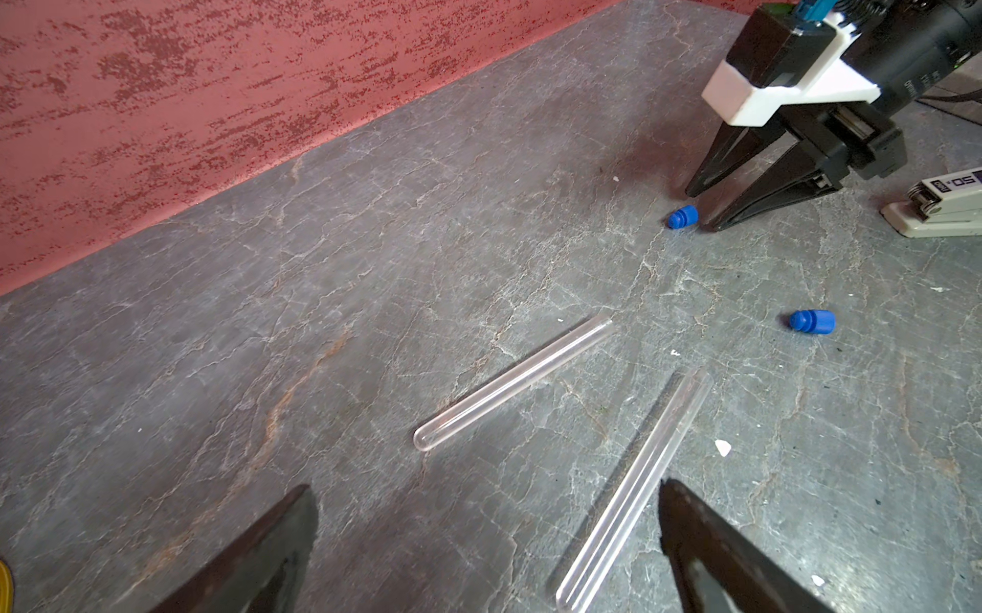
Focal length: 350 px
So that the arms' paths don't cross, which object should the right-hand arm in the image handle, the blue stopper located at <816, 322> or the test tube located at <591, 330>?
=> The blue stopper.
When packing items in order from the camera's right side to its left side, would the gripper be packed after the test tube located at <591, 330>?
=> Yes.
